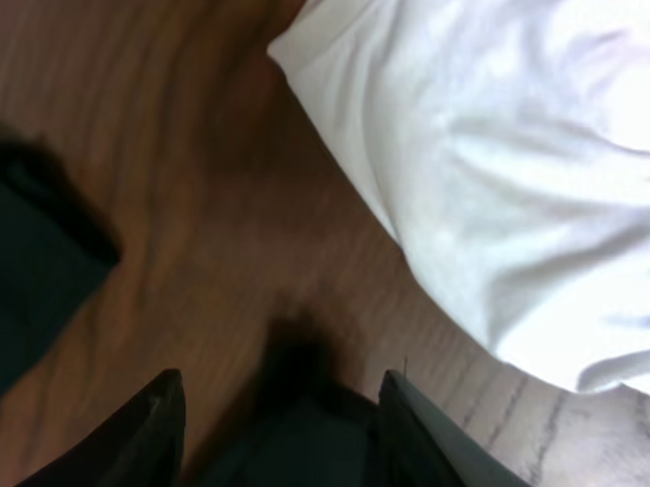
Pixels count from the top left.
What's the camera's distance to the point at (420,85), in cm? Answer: Estimated at 15.7 cm.
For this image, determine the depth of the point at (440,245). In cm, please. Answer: Around 15.9 cm.
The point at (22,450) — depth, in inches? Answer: About 8.5 in from the camera.
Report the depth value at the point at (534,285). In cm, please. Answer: I'd estimate 15.3 cm.
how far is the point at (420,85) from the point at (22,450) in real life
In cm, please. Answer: approx 25.3 cm
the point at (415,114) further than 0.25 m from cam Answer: no
